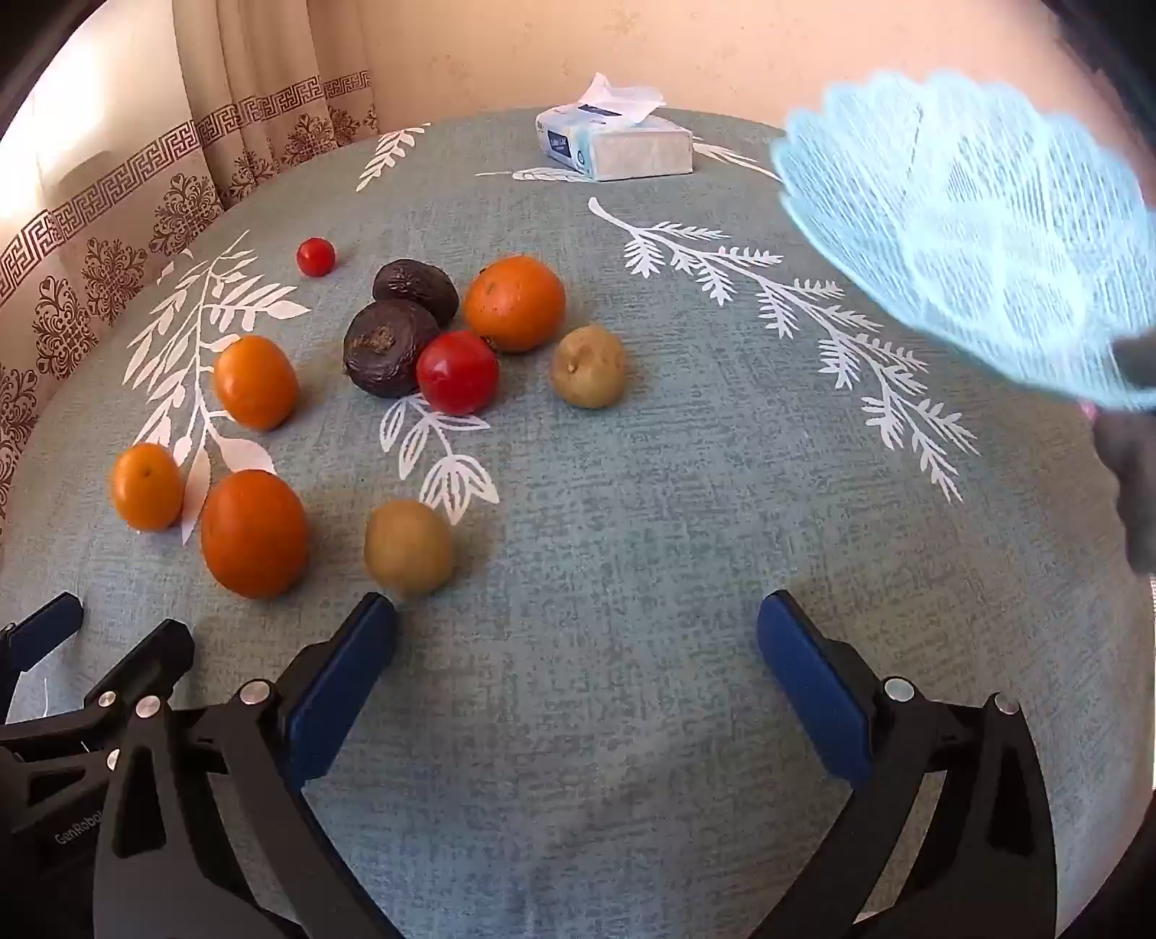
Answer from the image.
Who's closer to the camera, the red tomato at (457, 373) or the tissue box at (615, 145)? red tomato
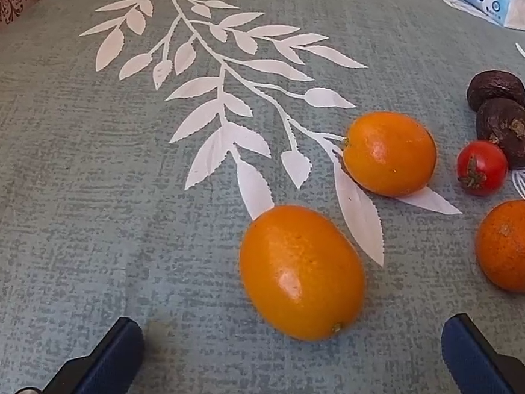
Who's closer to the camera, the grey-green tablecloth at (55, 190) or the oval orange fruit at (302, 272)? oval orange fruit
